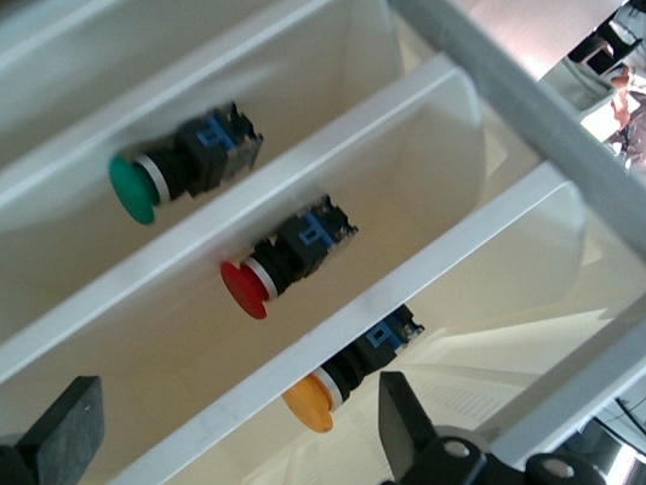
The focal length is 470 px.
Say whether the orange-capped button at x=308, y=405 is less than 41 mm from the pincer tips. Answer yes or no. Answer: No.
